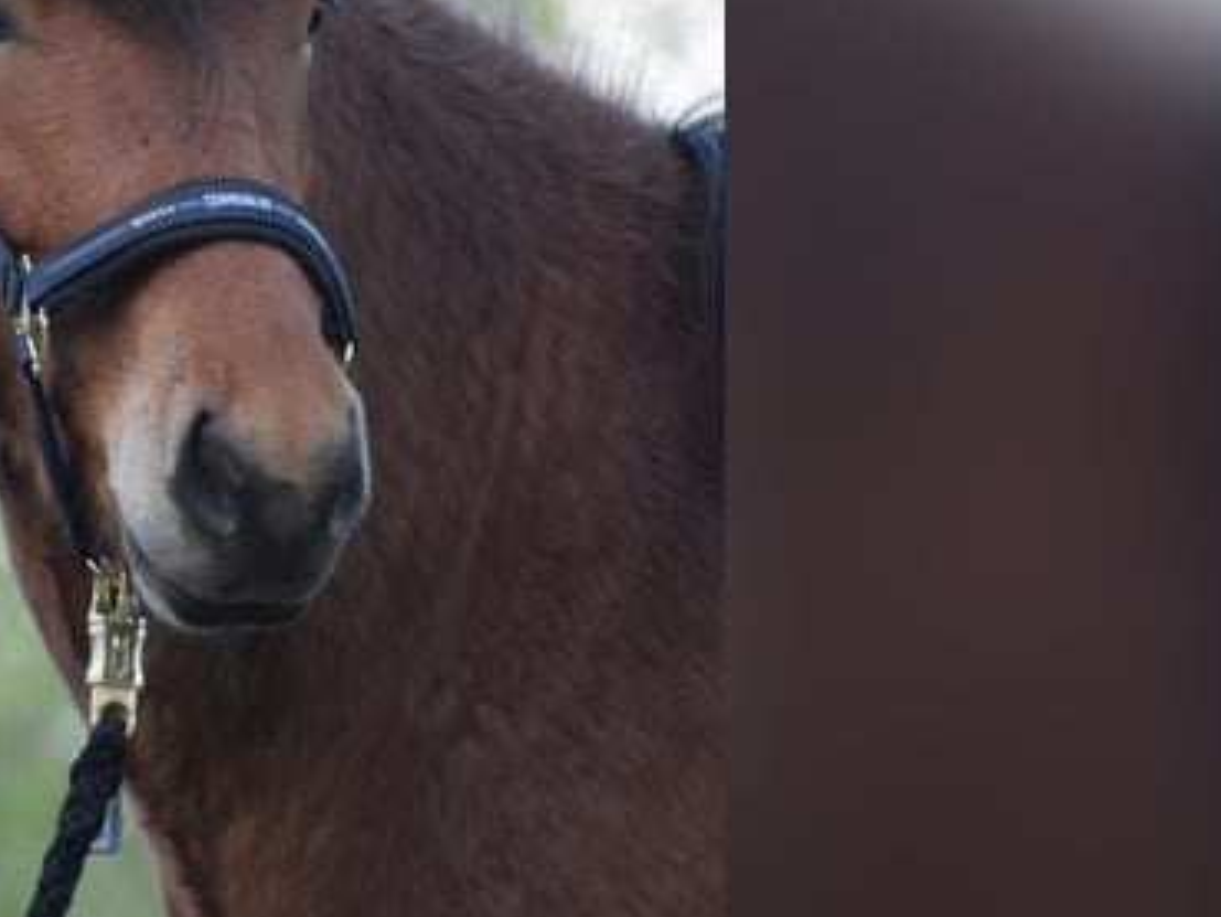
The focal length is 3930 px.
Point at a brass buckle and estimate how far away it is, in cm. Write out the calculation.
Pixel: (114, 643)
Edges: (114, 564), (130, 729)
Size in pixels = √((130 − 114)² + (729 − 564)²) = 166 px
Actual size ≈ 8.5 cm
Depth = focal length × actual size / size in pixels = 3930 × 8.5 / 166 = 201.2 cm
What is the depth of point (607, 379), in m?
2.138
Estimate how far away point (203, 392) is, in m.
1.875
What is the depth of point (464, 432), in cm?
211.0
